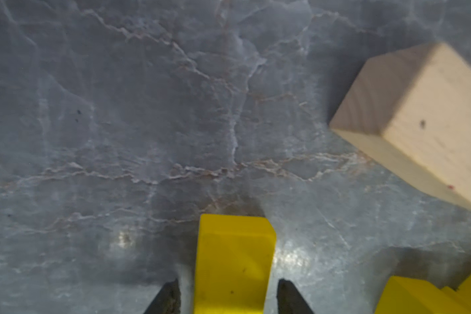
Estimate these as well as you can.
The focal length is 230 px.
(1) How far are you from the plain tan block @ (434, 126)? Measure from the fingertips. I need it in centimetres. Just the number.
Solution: 9.3
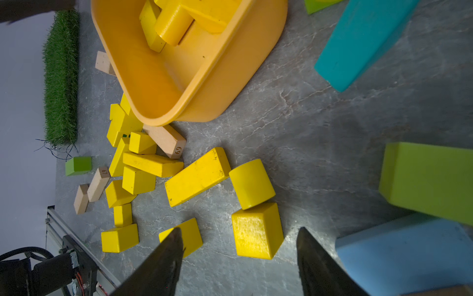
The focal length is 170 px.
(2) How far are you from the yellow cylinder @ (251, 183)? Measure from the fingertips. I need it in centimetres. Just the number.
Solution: 4.2
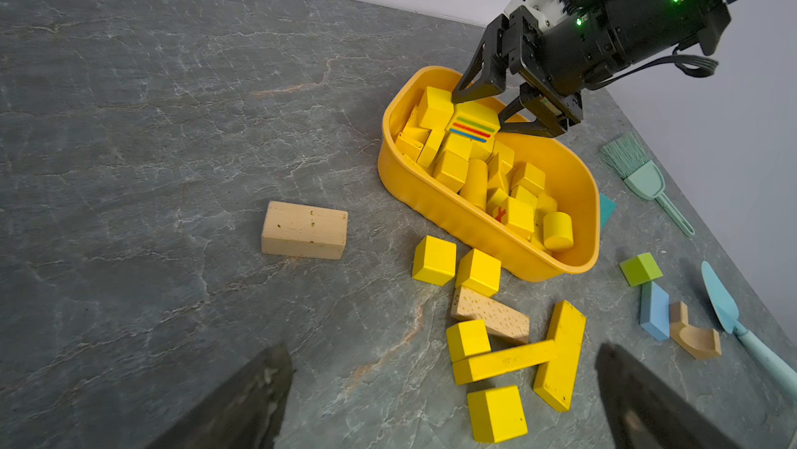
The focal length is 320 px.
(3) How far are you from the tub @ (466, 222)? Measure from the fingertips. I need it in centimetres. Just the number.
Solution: 20.0
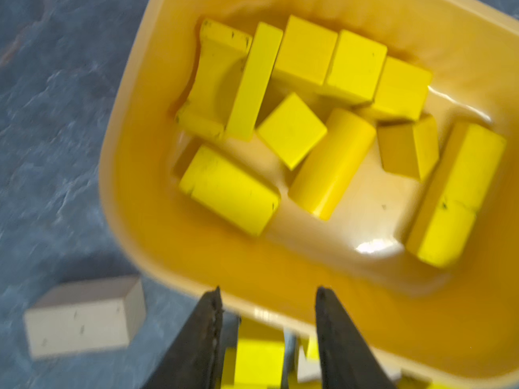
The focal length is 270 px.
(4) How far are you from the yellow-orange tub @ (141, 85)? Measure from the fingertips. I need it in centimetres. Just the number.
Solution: 10.1
